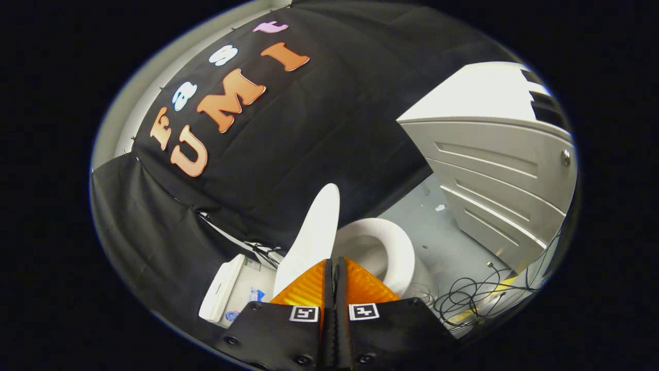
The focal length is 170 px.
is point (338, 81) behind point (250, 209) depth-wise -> no
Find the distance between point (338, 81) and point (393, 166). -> 83.5 centimetres
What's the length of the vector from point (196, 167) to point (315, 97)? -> 100.6 centimetres
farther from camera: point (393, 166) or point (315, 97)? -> point (393, 166)
